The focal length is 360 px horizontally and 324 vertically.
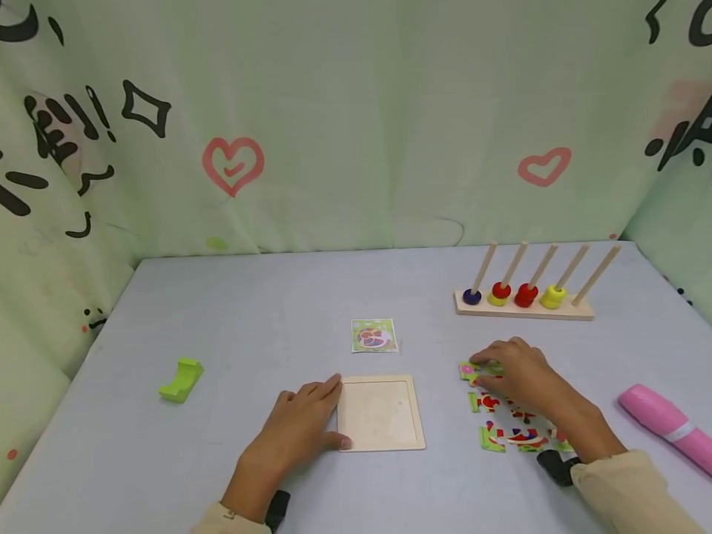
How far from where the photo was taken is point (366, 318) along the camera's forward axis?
61.2 centimetres

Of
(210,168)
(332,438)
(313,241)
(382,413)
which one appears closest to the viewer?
(332,438)

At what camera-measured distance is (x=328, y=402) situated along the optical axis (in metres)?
0.471

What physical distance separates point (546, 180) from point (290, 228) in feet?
1.529

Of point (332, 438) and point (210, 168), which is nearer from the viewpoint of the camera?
point (332, 438)

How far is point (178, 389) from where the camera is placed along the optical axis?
0.496m

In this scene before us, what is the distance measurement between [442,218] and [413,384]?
0.345 meters

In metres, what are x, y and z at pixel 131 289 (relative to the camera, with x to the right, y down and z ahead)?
(-0.413, 0.047, 0.643)

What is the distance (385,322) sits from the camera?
60.5cm

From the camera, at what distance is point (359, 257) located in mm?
730

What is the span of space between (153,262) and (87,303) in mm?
147

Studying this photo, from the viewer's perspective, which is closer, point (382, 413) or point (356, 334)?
point (382, 413)

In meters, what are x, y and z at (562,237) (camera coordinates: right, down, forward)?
(0.409, -0.065, 0.741)

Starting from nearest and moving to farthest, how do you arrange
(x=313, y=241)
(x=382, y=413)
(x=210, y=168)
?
(x=382, y=413), (x=210, y=168), (x=313, y=241)

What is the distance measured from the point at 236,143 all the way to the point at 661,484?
686mm

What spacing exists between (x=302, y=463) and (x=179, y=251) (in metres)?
0.528

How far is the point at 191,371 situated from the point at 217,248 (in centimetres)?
29.4

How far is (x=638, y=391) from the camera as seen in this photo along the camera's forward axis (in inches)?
19.04

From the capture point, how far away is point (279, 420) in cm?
41.4

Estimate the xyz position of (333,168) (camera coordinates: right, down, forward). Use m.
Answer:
(-0.039, -0.188, 0.617)

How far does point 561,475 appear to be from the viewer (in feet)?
1.363

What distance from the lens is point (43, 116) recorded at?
0.497 m

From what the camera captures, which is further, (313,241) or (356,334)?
(313,241)
